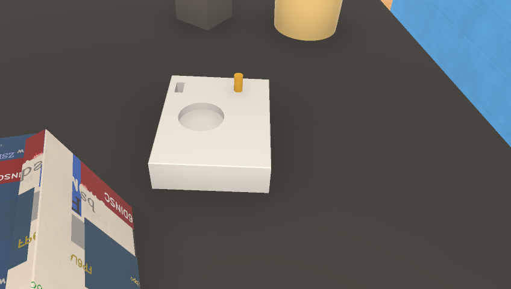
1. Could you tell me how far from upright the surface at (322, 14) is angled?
2 deg
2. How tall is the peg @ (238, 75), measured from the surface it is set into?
1.3 centimetres
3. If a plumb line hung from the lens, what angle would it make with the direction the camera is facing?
48 deg
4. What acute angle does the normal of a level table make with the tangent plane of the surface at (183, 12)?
0 deg
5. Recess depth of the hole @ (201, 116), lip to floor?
0.6 centimetres
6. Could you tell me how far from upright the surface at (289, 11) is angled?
2 deg
